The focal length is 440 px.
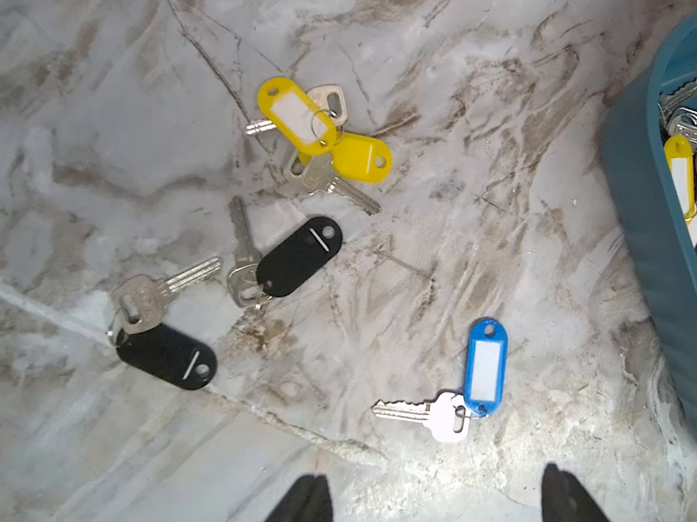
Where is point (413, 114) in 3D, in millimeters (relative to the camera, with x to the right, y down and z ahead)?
(37, -75, 237)

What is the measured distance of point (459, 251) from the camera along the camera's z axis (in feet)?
0.776

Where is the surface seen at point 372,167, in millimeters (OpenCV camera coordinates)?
(14, -46, 235)

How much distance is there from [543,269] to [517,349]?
1.75 inches

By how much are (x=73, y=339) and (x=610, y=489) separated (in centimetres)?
29.3

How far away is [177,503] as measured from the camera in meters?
0.249

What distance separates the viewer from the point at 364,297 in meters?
0.241

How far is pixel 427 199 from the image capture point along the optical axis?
0.237m

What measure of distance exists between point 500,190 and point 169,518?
0.231 m

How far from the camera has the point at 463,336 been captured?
0.237m

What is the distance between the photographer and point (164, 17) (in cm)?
24.5

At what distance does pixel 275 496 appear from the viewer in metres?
0.245

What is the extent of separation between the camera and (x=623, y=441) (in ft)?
0.761

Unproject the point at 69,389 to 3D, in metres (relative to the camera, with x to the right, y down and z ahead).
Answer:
(-0.130, 0.058, 0.251)

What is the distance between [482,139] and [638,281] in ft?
0.393

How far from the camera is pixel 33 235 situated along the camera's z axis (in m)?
0.251

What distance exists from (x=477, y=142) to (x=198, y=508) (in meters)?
0.228

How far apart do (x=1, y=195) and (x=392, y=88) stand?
7.67 inches
